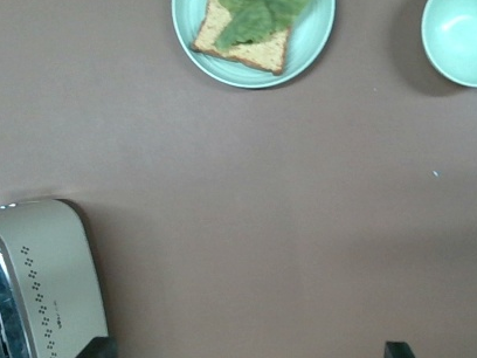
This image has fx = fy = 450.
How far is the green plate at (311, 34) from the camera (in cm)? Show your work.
Actual span ~ 20.0 cm
Edges: (172, 4), (334, 4)
Span in the image = 334 - 172 = 162 px
Distance = focal length * actual span / span in the image = 450 * 20.0 / 162 = 55.6 cm
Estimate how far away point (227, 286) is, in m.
0.617
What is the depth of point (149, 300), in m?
0.626
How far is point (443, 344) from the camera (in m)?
0.609
